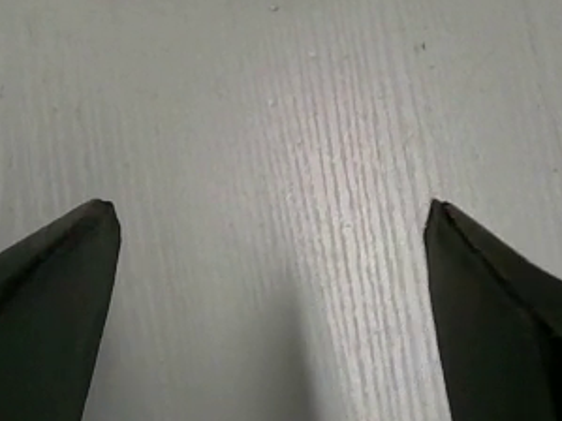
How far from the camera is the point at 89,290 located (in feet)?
0.452

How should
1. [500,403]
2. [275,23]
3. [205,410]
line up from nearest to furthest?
[500,403]
[205,410]
[275,23]

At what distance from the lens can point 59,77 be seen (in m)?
0.245

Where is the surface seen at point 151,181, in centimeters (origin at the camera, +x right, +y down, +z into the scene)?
(-4.2, -1.0, 24.2)

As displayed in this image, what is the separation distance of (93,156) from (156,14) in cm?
5.4

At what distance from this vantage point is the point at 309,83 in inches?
9.87

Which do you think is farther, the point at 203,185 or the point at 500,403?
the point at 203,185

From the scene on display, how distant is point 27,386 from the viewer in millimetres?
109

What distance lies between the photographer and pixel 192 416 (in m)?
0.232

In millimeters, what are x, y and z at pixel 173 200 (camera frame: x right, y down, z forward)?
(-35, -4, 241)

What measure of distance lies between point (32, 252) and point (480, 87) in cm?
18.3

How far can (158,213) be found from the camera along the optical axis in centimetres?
24.0

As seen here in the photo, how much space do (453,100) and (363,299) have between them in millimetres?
76

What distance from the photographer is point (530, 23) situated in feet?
0.854

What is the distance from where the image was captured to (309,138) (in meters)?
0.248

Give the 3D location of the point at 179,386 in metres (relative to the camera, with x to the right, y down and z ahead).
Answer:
(-0.031, 0.054, 0.233)

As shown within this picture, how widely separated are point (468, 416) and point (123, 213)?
0.481 feet

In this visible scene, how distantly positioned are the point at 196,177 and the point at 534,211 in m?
0.115

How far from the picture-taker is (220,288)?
23.9cm

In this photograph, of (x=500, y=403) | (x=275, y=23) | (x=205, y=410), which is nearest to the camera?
(x=500, y=403)

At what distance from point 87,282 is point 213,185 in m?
0.110

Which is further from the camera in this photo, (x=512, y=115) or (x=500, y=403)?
(x=512, y=115)
